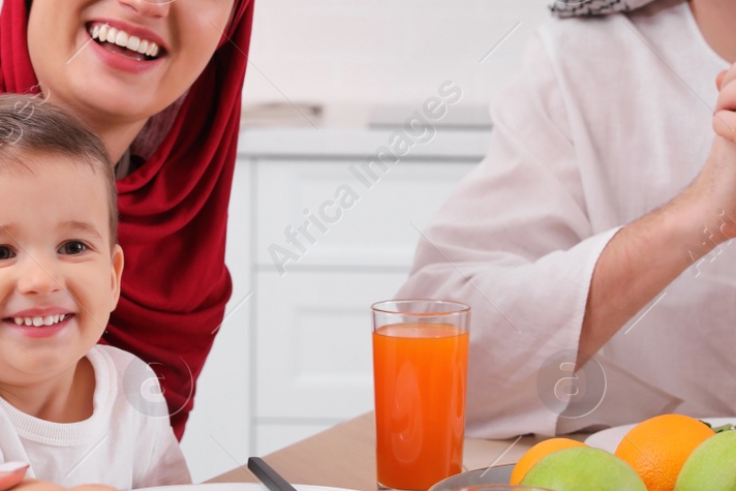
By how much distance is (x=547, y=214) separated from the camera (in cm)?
159

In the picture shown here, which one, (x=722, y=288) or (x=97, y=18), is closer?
(x=97, y=18)

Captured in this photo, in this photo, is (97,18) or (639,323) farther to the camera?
(639,323)

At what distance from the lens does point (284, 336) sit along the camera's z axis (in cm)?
266

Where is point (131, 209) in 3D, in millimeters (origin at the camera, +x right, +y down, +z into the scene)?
(-244, -38, 1387)

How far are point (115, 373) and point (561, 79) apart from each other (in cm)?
75

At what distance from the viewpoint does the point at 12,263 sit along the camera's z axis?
102cm

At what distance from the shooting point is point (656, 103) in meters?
1.66

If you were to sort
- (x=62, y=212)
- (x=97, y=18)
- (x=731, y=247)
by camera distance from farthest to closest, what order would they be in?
(x=731, y=247)
(x=97, y=18)
(x=62, y=212)

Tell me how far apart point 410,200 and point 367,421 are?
1.26 m

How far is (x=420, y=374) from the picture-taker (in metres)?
1.08

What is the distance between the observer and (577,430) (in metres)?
1.36

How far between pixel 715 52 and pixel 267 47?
66.2 inches

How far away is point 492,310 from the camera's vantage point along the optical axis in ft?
4.70

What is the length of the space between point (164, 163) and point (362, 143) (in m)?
1.10

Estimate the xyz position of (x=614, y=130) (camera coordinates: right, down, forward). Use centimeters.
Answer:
(31, -14, 167)

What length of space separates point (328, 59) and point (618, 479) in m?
2.45

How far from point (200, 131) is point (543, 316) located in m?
0.43

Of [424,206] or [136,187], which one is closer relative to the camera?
[136,187]

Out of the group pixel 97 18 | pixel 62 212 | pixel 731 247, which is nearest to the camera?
pixel 62 212

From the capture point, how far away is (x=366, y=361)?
2.68 m

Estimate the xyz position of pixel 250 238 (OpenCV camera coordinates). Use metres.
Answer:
(-0.23, -0.01, 2.61)

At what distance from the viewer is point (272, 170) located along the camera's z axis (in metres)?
2.59
